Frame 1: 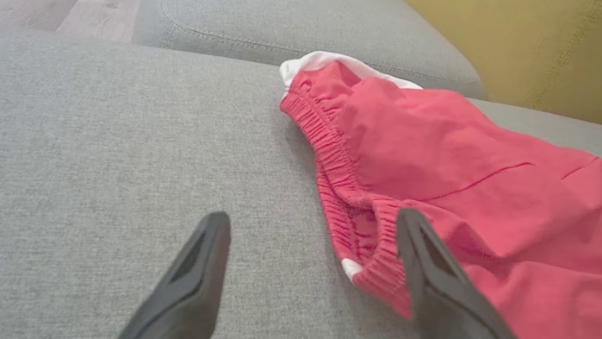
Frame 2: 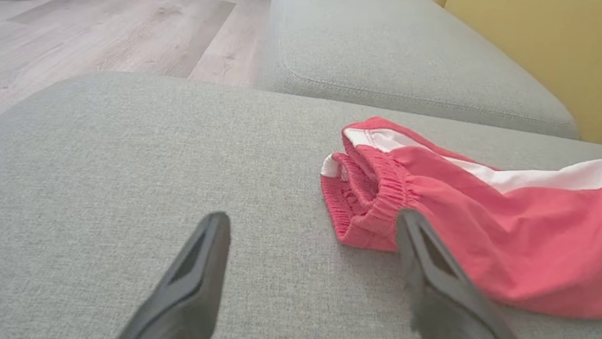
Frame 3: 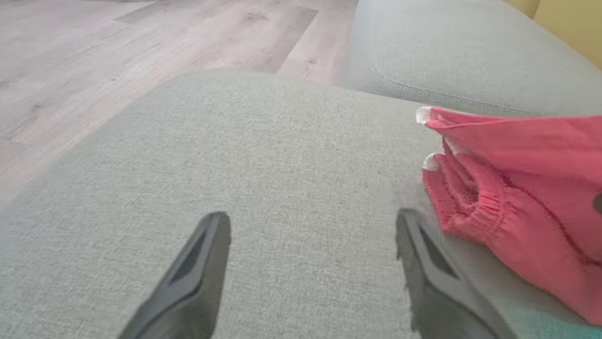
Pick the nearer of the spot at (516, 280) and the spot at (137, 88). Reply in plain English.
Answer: Looks like the spot at (516, 280).
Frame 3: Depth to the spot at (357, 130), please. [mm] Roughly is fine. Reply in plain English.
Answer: Maybe 418 millimeters.
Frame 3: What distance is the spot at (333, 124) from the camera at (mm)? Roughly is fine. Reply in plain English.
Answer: Roughly 422 millimeters.
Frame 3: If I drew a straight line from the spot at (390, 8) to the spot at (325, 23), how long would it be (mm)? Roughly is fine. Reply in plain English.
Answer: Looks like 1229 millimeters.
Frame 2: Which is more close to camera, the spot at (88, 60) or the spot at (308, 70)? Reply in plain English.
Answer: The spot at (308, 70) is in front.
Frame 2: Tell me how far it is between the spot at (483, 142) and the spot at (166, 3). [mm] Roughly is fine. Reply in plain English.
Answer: That's roughly 2068 millimeters.
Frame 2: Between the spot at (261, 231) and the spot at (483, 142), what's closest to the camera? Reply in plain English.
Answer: That would be the spot at (261, 231).
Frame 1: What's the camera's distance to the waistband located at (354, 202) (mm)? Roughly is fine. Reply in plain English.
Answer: Depth: 230 millimeters.
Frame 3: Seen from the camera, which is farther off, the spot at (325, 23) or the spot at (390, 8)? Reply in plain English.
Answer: The spot at (325, 23) is the more distant one.
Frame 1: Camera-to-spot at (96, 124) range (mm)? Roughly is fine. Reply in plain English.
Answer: Maybe 261 millimeters.
